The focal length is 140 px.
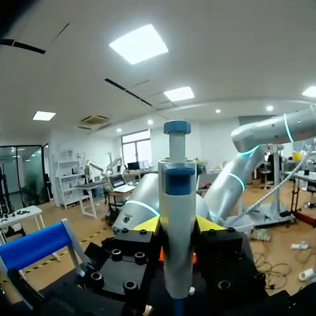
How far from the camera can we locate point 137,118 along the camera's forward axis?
14.039 feet

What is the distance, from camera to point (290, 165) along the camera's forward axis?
134.23 inches

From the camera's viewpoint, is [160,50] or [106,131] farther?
[106,131]

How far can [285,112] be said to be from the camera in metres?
3.44

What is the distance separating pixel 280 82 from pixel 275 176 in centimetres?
218.8

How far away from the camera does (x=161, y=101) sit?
3.43 metres

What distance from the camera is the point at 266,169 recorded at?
3117 millimetres

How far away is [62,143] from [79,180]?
141.3 centimetres

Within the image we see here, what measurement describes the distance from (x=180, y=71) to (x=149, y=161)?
426.9 centimetres

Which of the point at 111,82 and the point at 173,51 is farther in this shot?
the point at 111,82

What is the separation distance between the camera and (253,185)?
3.63 meters

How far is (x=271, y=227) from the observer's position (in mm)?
1367

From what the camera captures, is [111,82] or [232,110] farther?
[232,110]

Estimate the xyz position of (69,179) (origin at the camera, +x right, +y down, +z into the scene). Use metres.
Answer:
(-3.056, 0.673, 4.052)

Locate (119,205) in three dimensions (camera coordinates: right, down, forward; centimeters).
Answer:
(-81.1, 96.1, 268.3)

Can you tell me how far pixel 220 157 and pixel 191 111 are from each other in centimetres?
205.2

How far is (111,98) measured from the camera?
9.217 feet

